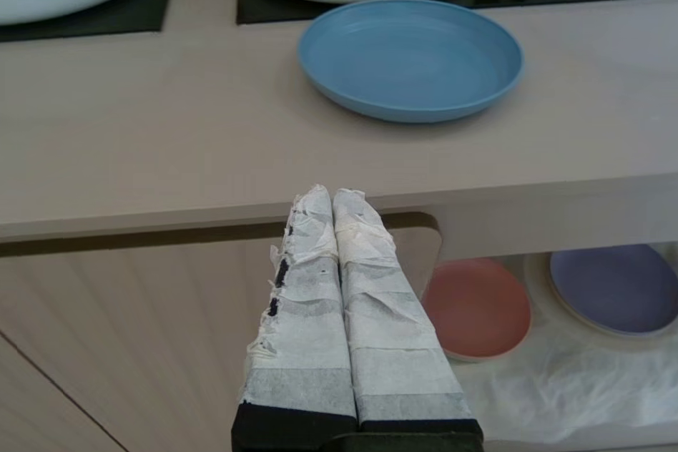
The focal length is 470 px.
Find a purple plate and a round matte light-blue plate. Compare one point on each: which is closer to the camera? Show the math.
Purple plate: pixel (617, 282), depth: about 75.6 cm
Round matte light-blue plate: pixel (410, 60), depth: about 44.0 cm
Compare the depths: 44.0 < 75.6
Closer to the camera: round matte light-blue plate
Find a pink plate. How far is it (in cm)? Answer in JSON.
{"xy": [478, 303], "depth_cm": 74.0}
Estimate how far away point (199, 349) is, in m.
0.480
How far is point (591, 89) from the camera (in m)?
0.410
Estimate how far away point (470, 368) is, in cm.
68.0
